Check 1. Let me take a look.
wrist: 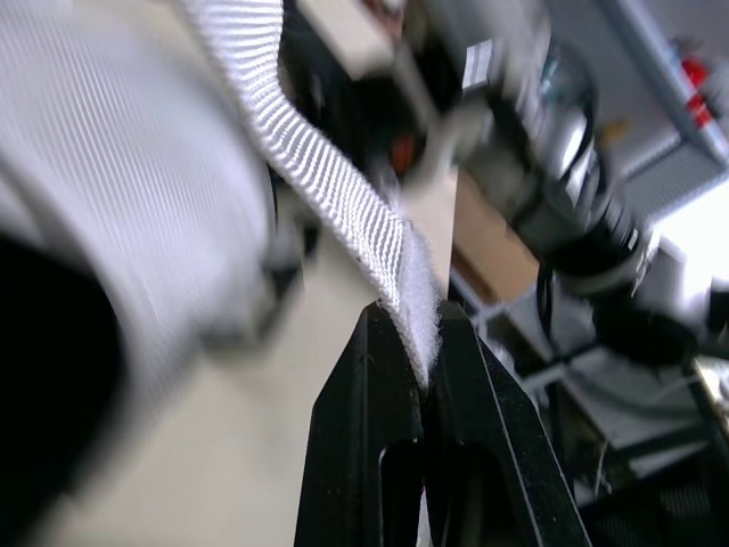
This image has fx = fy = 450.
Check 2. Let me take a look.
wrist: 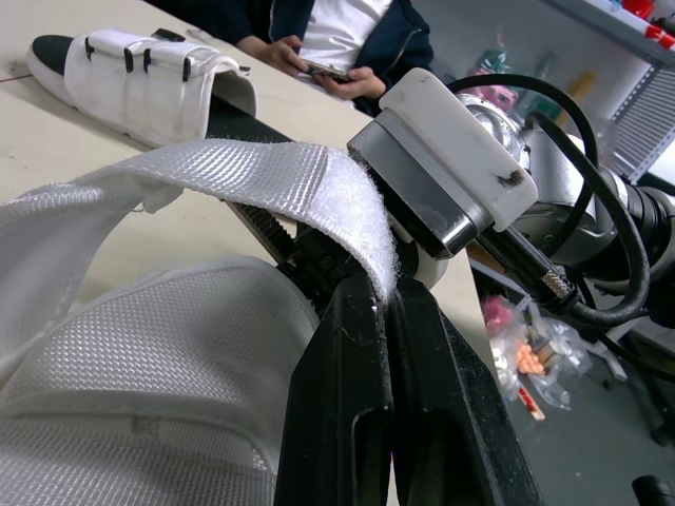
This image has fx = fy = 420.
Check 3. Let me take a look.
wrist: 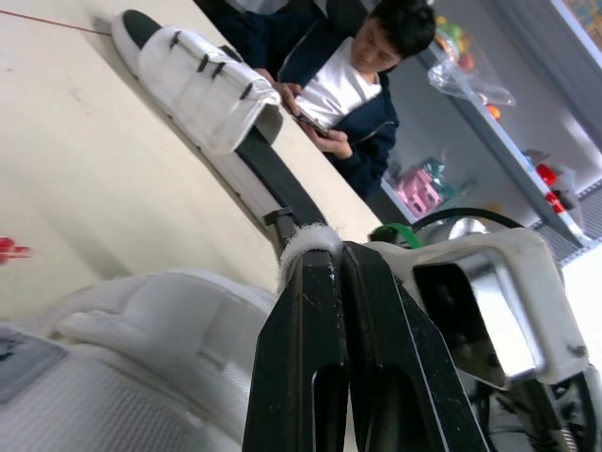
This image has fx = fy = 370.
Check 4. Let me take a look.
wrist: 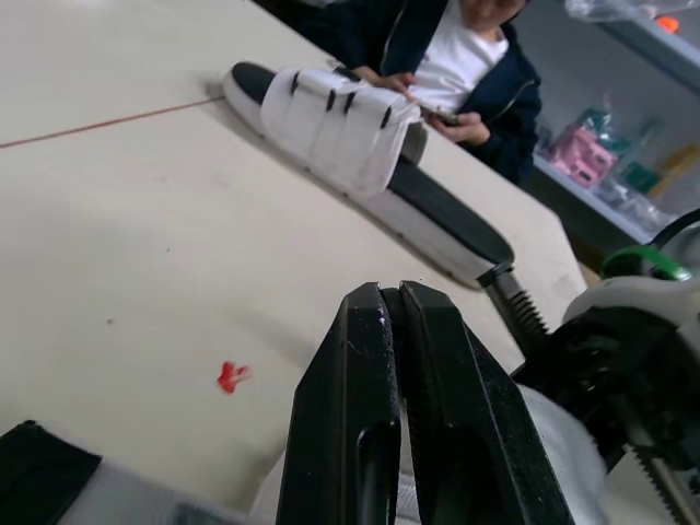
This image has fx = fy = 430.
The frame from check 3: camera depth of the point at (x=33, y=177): 17.3cm
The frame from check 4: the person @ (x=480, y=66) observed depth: 108.2cm
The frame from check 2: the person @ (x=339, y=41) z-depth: 104.1cm
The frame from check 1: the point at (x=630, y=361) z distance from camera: 31.9cm
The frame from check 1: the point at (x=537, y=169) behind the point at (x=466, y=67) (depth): 9.3cm
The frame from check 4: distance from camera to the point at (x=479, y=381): 6.5cm
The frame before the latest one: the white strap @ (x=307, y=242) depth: 9.2cm
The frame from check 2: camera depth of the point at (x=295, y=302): 12.2cm
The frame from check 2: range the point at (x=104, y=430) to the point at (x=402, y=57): 114.6cm
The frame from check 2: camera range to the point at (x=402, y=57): 107.9cm
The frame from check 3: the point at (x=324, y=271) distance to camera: 7.6cm
